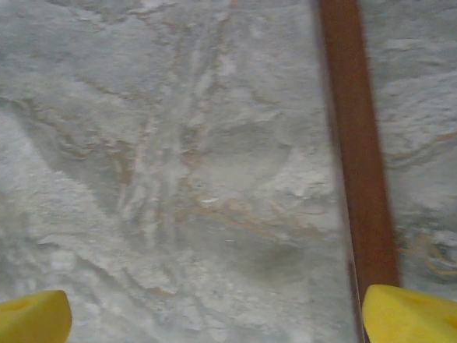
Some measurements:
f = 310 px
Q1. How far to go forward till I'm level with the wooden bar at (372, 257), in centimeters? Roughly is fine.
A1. around 5 centimeters

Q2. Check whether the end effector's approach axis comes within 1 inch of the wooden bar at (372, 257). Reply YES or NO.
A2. NO

